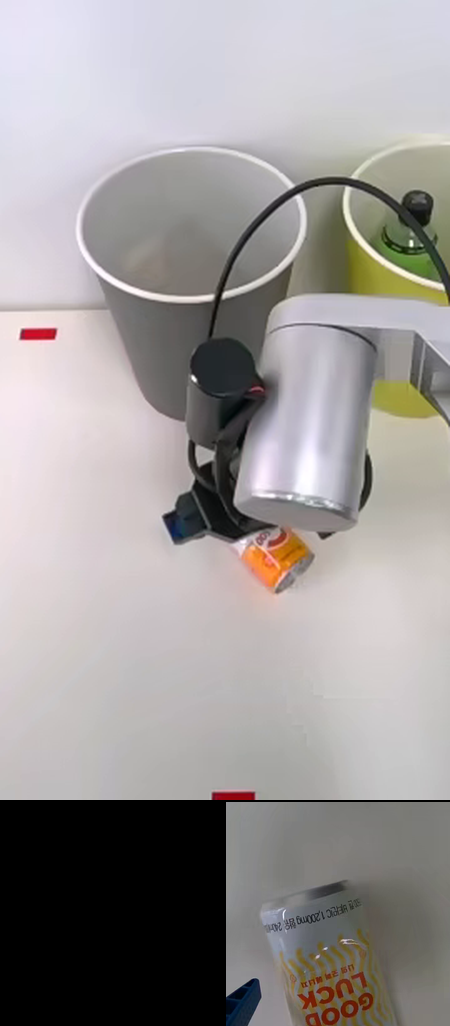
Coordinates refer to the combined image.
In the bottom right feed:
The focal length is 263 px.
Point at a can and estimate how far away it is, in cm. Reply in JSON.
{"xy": [334, 1007], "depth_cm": 12.1}
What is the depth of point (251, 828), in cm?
16.1
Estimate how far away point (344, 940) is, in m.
0.12
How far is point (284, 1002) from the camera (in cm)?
17.1
